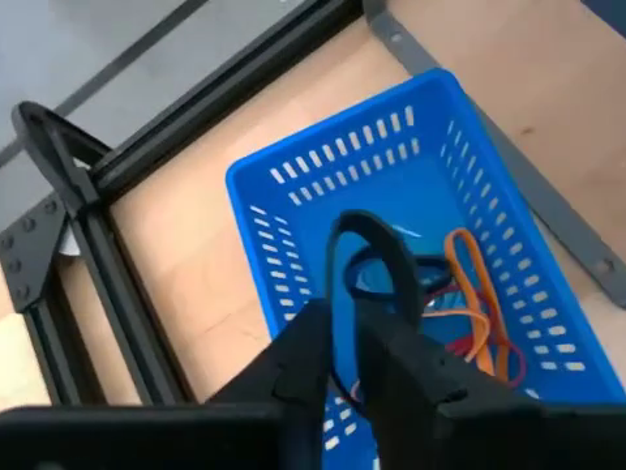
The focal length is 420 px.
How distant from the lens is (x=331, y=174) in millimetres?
222

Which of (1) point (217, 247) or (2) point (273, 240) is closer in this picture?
(2) point (273, 240)

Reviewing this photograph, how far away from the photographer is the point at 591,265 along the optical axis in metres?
0.20

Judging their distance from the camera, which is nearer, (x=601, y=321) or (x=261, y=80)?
(x=601, y=321)

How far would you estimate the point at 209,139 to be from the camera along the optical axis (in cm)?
27.4

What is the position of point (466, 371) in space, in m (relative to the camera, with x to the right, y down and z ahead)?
(0.024, 0.022, 0.067)

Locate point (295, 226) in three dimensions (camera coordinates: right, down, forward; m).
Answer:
(-0.010, -0.005, 0.234)

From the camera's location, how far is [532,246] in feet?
0.52

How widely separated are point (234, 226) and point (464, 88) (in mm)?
154

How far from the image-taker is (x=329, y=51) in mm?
265

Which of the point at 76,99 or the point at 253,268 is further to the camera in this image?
the point at 76,99

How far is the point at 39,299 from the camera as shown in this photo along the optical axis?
0.25 meters

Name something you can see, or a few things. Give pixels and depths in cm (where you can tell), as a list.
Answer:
- blue basket [271,196]: 21.8 cm
- black rubber band [374,248]

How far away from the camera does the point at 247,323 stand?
0.24 meters

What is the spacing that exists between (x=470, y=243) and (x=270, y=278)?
0.10 meters

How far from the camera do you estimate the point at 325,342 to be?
0.08m

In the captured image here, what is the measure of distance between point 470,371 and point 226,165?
22.4 centimetres

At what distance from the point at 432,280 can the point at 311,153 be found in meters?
0.09
